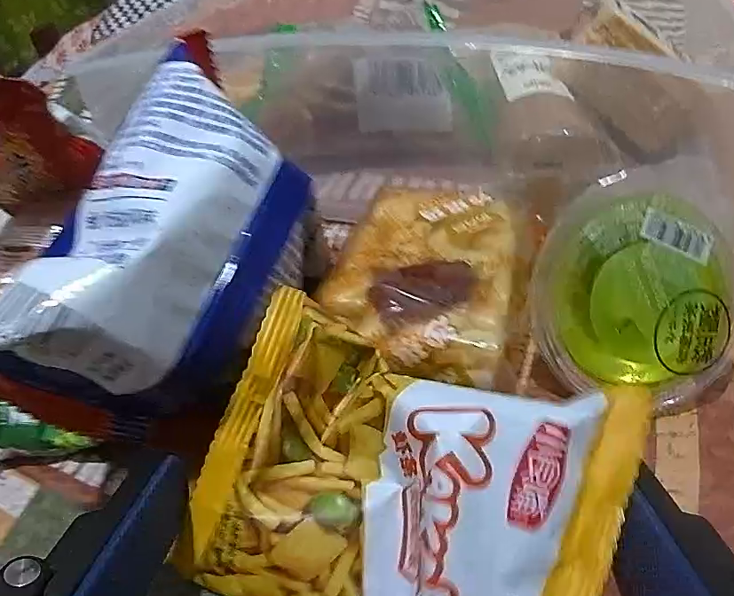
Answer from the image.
Between pixel (693,435) and pixel (519,488), the one that lies farther from the camera is pixel (693,435).
Measured from the camera, the farther of pixel (231,118) and pixel (319,151) is pixel (319,151).
Of pixel (611,152) and pixel (335,109), the one with the larger depth is pixel (335,109).
The Euclidean distance from pixel (288,80) to pixel (335,109) measures 1.8cm.
The estimated depth of pixel (288,80) from the camera is 16.1cm.
The 3D distance between pixel (693,435) and pixel (519,488) comes to 6.8cm.
Measured in 3D, the distance from pixel (611,152) to pixel (231,118) is 10.0cm.
